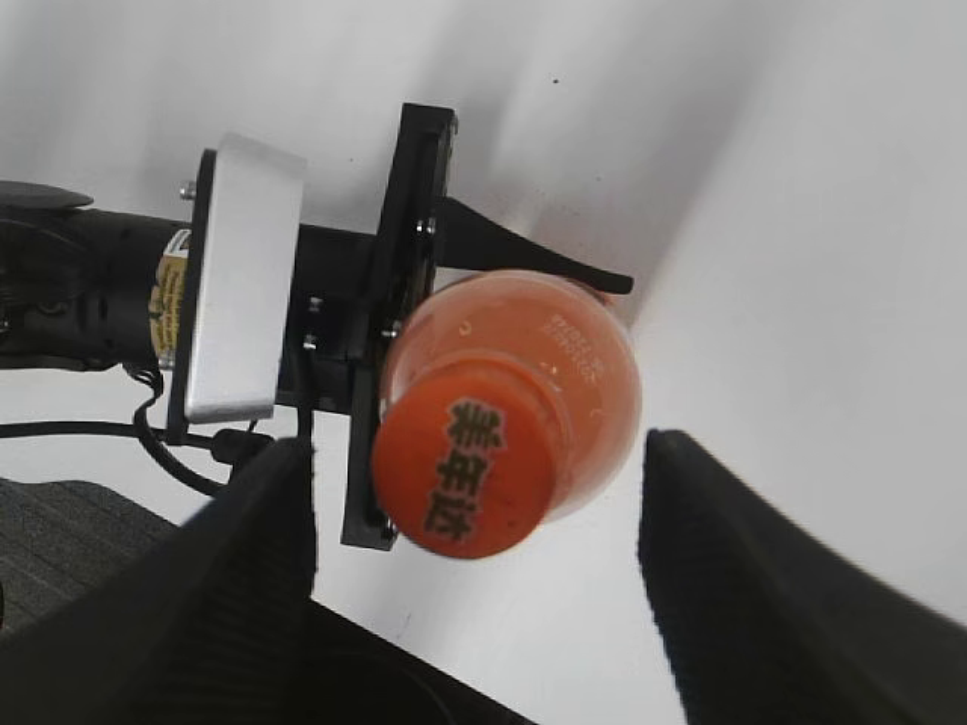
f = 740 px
(1) Nearer to camera: the bottle at column 511, row 391, or the label at column 173, row 265?
Solution: bottle
(2) Does the orange cap at column 464, row 467 measure less than 6 cm from side to side? (Y/N)
Solution: Y
(3) How far away does the orange cap at column 464, row 467 sit from the point where this was shot (centimeters)? Just the number.
Solution: 11.3
